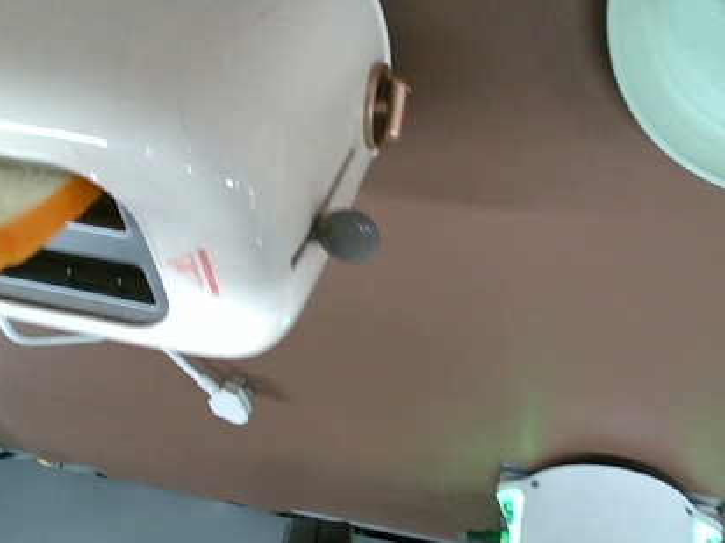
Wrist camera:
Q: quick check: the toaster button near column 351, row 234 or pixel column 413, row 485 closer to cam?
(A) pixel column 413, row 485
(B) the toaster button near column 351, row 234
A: B
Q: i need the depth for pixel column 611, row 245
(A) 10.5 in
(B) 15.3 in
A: B
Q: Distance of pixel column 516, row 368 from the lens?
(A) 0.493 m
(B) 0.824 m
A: A
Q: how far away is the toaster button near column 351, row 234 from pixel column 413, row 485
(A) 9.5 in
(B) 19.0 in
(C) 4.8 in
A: B
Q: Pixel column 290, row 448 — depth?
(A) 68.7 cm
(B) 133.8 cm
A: A
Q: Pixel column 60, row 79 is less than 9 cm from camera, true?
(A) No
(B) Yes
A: A
